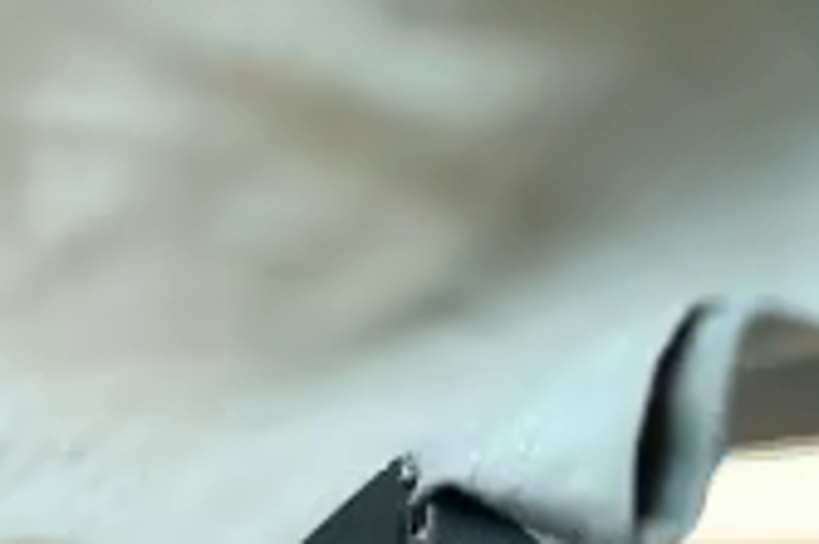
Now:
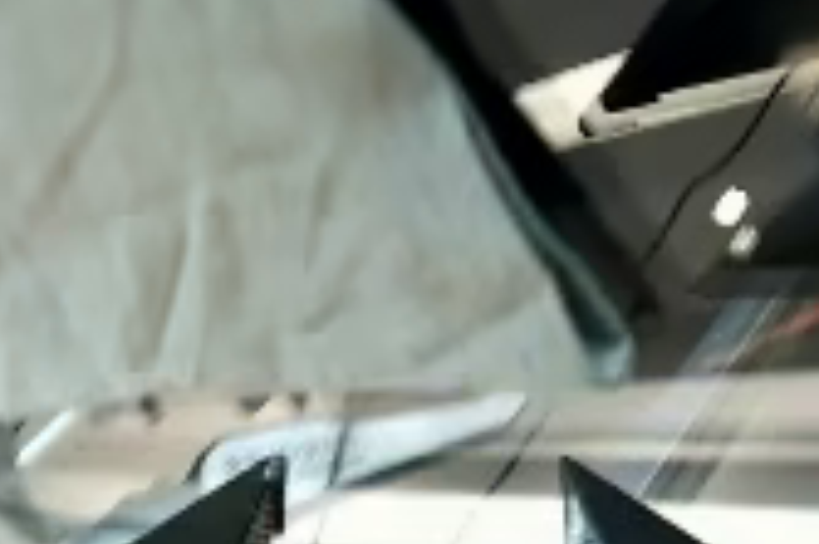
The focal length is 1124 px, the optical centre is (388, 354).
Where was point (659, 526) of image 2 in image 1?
on the gripper
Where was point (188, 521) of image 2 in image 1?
on the gripper
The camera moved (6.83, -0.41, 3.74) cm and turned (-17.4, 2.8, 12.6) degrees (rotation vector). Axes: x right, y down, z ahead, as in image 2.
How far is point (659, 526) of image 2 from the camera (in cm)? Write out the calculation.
Same point in image 1: it moves with the camera, so can't triangulate
Estimated depth ≈ 13.9 cm
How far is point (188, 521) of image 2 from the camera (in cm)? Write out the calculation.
Same point in image 1: it moves with the camera, so can't triangulate
Estimated depth ≈ 14.0 cm
